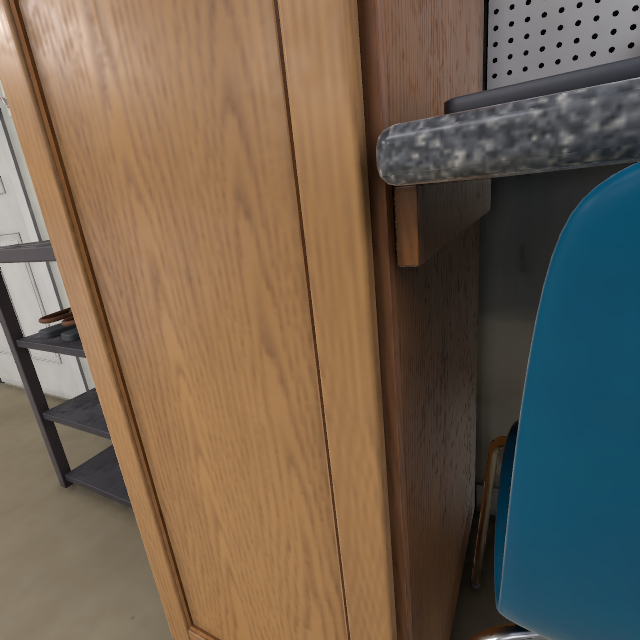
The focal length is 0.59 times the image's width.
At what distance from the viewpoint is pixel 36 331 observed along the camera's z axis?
191.9 centimetres

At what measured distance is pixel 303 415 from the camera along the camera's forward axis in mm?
404

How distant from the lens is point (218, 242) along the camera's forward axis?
384 mm

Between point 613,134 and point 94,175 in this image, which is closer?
point 613,134

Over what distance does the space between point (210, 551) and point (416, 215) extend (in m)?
0.559

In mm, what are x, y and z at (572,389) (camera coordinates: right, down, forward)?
(137, 38, 211)

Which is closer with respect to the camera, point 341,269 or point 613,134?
point 613,134

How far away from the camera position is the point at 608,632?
0.266m

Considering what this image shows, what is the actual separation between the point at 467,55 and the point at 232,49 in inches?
17.53

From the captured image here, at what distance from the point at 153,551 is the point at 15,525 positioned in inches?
34.59

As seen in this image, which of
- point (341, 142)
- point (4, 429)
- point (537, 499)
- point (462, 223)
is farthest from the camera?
point (4, 429)

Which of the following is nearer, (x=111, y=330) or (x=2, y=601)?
(x=111, y=330)

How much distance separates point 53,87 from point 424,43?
1.300 feet

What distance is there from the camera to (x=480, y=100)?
0.288 metres

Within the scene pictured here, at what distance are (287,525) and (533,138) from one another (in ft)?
1.521

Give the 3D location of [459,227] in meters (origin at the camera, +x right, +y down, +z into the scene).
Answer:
(0.175, -0.116, 0.485)

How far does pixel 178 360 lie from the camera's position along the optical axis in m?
0.471

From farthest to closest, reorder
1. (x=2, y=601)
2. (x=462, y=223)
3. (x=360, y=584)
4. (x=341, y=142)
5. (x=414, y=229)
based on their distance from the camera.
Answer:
(x=2, y=601) → (x=462, y=223) → (x=360, y=584) → (x=414, y=229) → (x=341, y=142)

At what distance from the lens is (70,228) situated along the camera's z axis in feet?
1.558

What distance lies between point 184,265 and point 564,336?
353mm

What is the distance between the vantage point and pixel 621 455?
0.689ft

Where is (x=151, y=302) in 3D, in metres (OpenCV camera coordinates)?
(-0.200, -0.021, 0.461)

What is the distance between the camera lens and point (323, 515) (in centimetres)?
43.7
